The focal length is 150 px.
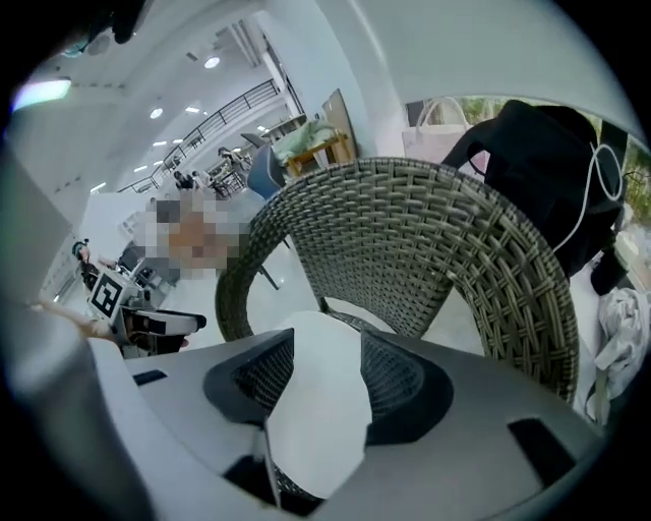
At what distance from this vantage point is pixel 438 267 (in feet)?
0.446

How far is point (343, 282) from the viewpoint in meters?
0.284

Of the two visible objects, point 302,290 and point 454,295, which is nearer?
point 454,295

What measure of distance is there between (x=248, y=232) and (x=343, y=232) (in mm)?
200

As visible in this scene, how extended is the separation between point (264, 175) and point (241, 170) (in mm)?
4265

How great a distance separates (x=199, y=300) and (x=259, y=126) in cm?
660.4

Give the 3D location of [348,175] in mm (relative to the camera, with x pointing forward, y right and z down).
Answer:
(175, 31, -103)

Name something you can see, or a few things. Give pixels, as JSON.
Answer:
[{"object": "cushion", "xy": [314, 427]}, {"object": "black bag", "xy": [538, 173]}]

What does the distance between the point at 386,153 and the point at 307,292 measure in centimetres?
95.5

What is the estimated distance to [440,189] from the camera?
0.354 ft

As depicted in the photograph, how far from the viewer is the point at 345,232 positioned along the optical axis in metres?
0.222

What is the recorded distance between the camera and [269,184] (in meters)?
0.812

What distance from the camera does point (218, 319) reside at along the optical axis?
0.324 meters

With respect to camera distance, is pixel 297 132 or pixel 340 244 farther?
pixel 297 132

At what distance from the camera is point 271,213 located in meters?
0.278

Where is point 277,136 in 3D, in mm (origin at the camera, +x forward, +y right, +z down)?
(1574, -570, -1521)

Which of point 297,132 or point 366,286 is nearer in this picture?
point 366,286

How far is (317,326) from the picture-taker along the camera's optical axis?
14.00 inches
